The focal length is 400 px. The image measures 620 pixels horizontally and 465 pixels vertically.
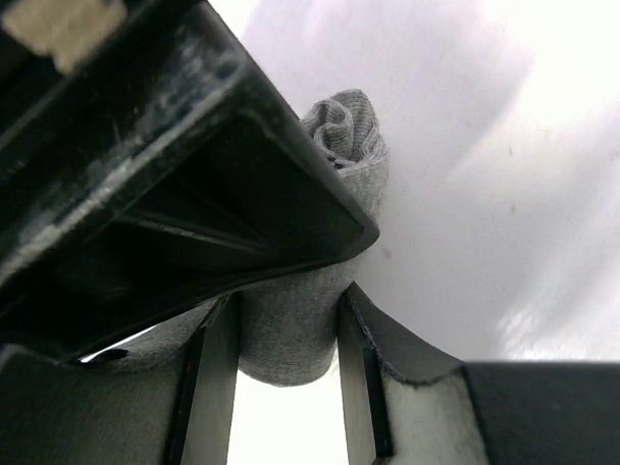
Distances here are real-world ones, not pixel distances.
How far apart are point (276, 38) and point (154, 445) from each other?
0.142 meters

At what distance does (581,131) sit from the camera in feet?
0.399

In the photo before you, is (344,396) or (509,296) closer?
(344,396)

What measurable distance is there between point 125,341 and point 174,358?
1.6cm

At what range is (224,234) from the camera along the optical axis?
0.243ft

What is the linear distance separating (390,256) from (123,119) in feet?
0.376

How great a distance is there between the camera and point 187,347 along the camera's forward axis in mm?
81

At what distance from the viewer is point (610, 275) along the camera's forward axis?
0.123 metres

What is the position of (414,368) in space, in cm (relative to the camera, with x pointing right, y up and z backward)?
(1.8, -2.3, -6.8)

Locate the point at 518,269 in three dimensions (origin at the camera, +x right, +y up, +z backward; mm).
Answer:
(69, -12, -132)

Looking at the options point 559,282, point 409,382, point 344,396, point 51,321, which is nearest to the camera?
point 409,382

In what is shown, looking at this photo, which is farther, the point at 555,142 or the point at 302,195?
the point at 555,142

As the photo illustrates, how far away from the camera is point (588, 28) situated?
0.389ft

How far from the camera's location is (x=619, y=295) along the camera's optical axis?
0.122 m

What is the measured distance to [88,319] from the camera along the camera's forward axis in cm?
7.4

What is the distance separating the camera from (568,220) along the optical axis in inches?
4.94

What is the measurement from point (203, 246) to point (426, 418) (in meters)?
0.050

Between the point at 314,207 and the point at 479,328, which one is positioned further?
the point at 479,328

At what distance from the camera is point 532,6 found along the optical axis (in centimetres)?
12.3

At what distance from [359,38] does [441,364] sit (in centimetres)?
11.8

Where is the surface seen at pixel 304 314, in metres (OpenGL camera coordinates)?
(-0.002, -0.025, -0.121)

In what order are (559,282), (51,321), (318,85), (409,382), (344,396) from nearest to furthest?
1. (409,382)
2. (51,321)
3. (344,396)
4. (559,282)
5. (318,85)

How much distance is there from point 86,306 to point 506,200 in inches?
4.86
